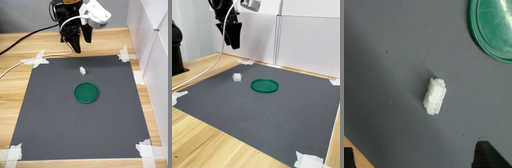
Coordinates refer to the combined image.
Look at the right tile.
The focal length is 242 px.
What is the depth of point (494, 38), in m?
0.198
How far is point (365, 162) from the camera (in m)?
0.235
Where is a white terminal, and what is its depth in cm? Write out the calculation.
Position in the image: (435, 96)
Endpoints: (429, 114), (440, 78)
Apparent size = sqrt((440 - 429)^2 + (114 - 78)^2) = 38 px
Actual size: about 3.0 cm
Depth = focal length * actual size / apparent size = 242 * 3.0 / 38 = 19.1 cm
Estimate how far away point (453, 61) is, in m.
0.207
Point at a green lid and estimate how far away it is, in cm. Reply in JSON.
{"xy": [501, 30], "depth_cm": 19.6}
